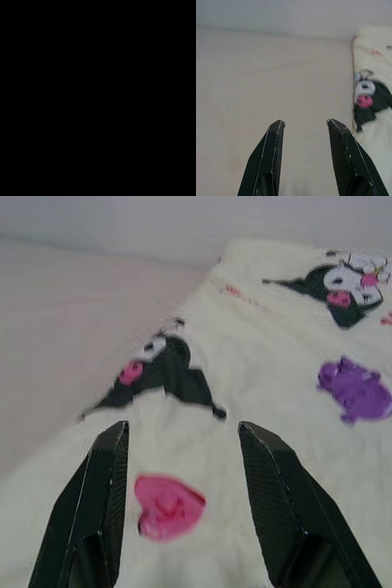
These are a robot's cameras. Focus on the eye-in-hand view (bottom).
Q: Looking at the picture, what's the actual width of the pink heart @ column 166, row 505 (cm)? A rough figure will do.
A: 6 centimeters
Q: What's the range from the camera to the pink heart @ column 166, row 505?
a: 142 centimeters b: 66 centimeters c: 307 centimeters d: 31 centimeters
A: d: 31 centimeters
